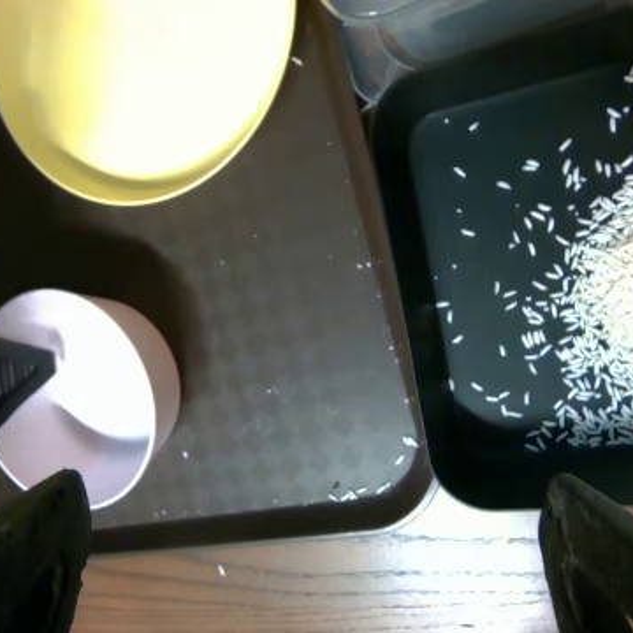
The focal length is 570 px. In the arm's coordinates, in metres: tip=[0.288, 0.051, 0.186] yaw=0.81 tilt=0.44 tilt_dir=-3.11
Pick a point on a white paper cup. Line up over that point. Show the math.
White paper cup: at (92, 424)
Where the gripper would land: (435, 339)
Gap right in the picture: about -0.205 m
Gap up in the picture: about -0.067 m
Picture right, in the arm's axes = (cos(yaw), sin(yaw)) = (cos(0.81), sin(0.81)) = (0.689, 0.724)
Picture up, in the arm's axes = (-sin(yaw), cos(yaw)) = (-0.724, 0.689)
Move = gap right * picture right + gap up * picture up = -0.205 * (0.689, 0.724) + (-0.067) * (-0.724, 0.689) = (-0.093, -0.195) m
Goal = tip + move = (0.288, 0.051) + (-0.093, -0.195) = (0.195, -0.144) m
Length of the move = sqrt((-0.093)^2 + (-0.195)^2) = 0.216 m
Lined up before the move (within 0.02 m)? 0.216 >= 0.02, so no
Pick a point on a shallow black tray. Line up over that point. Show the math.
Shallow black tray: at (537, 87)
Where the gripper would land: (435, 339)
Gap right in the picture: about 0.041 m
Gap up in the picture: about 0.114 m
Picture right, in the arm's axes = (cos(yaw), sin(yaw)) = (cos(0.81), sin(0.81)) = (0.689, 0.724)
Picture up, in the arm's axes = (-sin(yaw), cos(yaw)) = (-0.724, 0.689)
Move = gap right * picture right + gap up * picture up = 0.041 * (0.689, 0.724) + 0.114 * (-0.724, 0.689) = (-0.054, 0.108) m
Goal = tip + move = (0.288, 0.051) + (-0.054, 0.108) = (0.234, 0.159) m
Length of the move = sqrt((-0.054)^2 + 0.108^2) = 0.121 m
Lined up before the move (within 0.02 m)? 0.121 >= 0.02, so no
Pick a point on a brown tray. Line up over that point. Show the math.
Brown tray: at (248, 262)
Where the gripper would land: (435, 339)
Gap right in the picture: about -0.098 m
Gap up in the picture: about 0.035 m
Picture right, in the arm's axes = (cos(yaw), sin(yaw)) = (cos(0.81), sin(0.81)) = (0.689, 0.724)
Picture up, in the arm's axes = (-sin(yaw), cos(yaw)) = (-0.724, 0.689)
Move = gap right * picture right + gap up * picture up = -0.098 * (0.689, 0.724) + 0.035 * (-0.724, 0.689) = (-0.093, -0.047) m
Goal = tip + move = (0.288, 0.051) + (-0.093, -0.047) = (0.195, 0.004) m
Length of the move = sqrt((-0.093)^2 + (-0.047)^2) = 0.104 m
Lined up before the move (within 0.02 m)? 0.104 >= 0.02, so no
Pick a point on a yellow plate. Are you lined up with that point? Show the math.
Yellow plate: at (134, 81)
Where the gripper would land: (435, 339)
Gap right in the picture: about -0.164 m
Gap up in the picture: about 0.131 m
Picture right, in the arm's axes = (cos(yaw), sin(yaw)) = (cos(0.81), sin(0.81)) = (0.689, 0.724)
Picture up, in the arm's axes = (-sin(yaw), cos(yaw)) = (-0.724, 0.689)
Move = gap right * picture right + gap up * picture up = -0.164 * (0.689, 0.724) + 0.131 * (-0.724, 0.689) = (-0.208, -0.028) m
Goal = tip + move = (0.288, 0.051) + (-0.208, -0.028) = (0.080, 0.023) m
Length of the move = sqrt((-0.208)^2 + (-0.028)^2) = 0.210 m
Lined up (within 0.02 m)? 0.210 >= 0.02, so no
